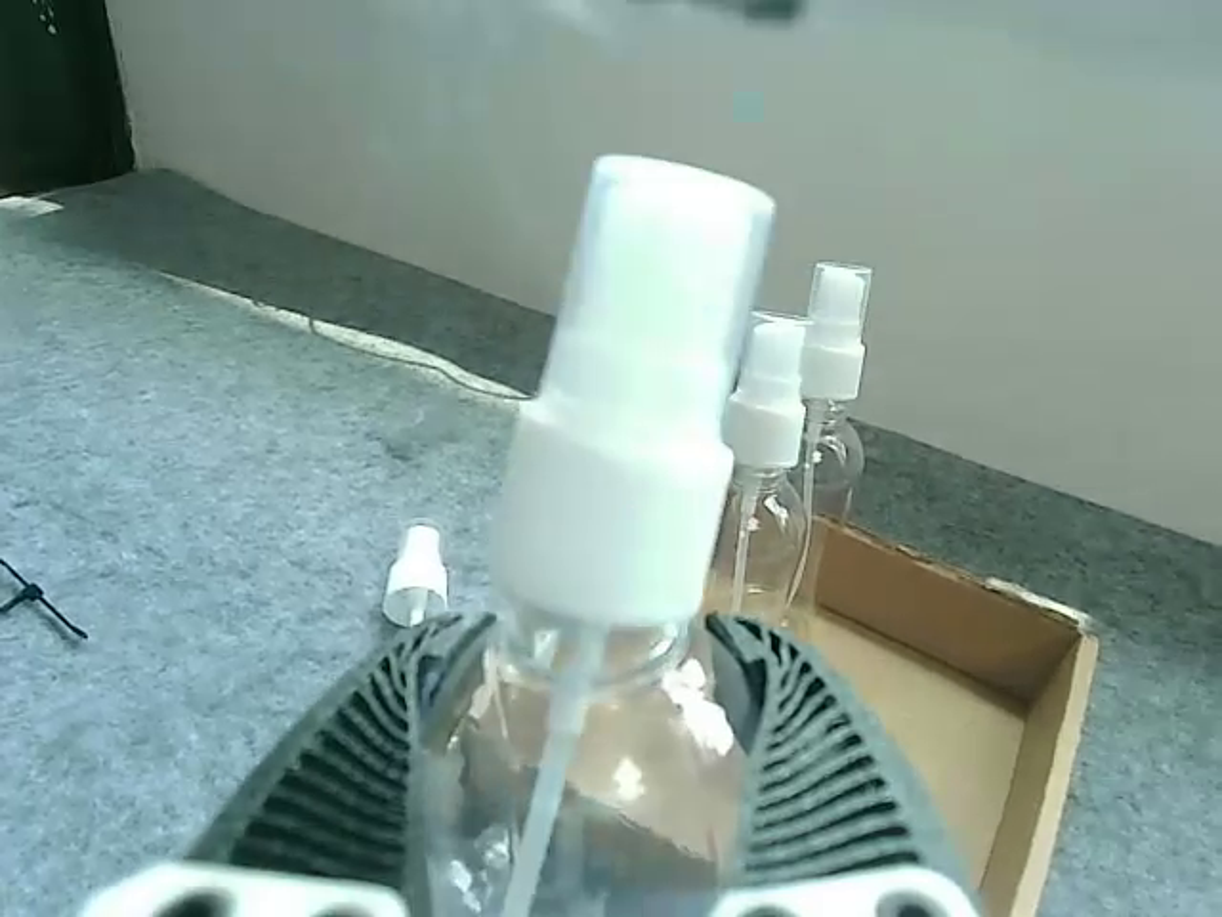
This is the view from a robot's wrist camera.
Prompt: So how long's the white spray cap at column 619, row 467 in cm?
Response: It measures roughly 4.9 centimeters.

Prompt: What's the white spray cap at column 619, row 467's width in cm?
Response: It measures about 2.0 centimeters.

